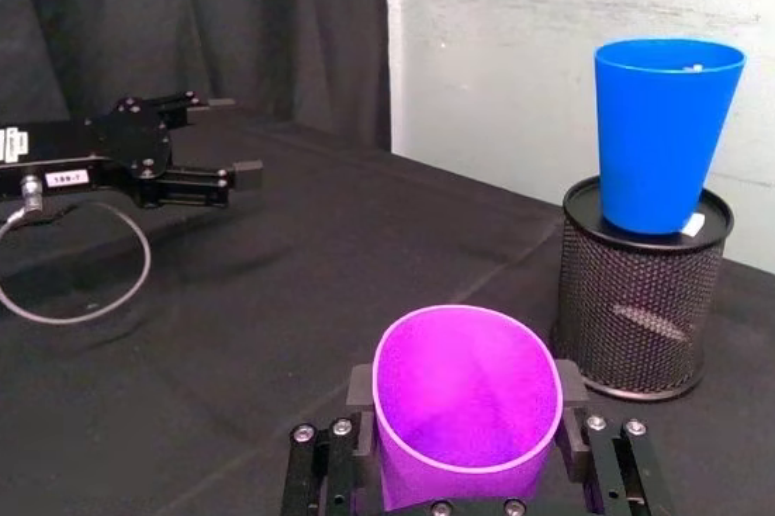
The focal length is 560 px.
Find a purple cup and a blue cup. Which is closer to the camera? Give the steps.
Purple cup: at (469, 400), depth ≈ 17.2 cm
Blue cup: at (665, 92), depth ≈ 22.4 cm
Depths: 17.2 < 22.4
Answer: purple cup
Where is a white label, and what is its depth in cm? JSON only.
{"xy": [62, 179], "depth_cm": 32.6}
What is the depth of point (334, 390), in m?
0.310
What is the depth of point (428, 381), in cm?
17.0
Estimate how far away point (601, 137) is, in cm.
26.4
